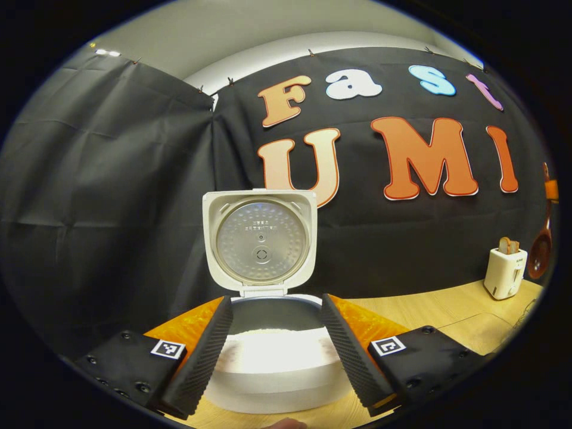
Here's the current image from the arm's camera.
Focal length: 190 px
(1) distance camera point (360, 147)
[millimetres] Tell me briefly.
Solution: Point (360, 147) appears at a camera distance of 552mm.
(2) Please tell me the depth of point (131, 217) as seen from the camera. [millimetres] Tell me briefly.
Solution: Relative to the camera, point (131, 217) sits at a depth of 506mm.
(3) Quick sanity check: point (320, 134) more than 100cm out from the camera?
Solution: No
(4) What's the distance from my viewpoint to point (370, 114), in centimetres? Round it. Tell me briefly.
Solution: In camera coordinates, point (370, 114) has a depth of 53cm.
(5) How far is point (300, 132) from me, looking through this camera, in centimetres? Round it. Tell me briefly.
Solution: From the viewpoint of this photo, point (300, 132) is 66cm away.
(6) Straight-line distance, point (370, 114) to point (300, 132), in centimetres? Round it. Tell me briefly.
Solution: The 3D distance between point (370, 114) and point (300, 132) comes to 28cm.
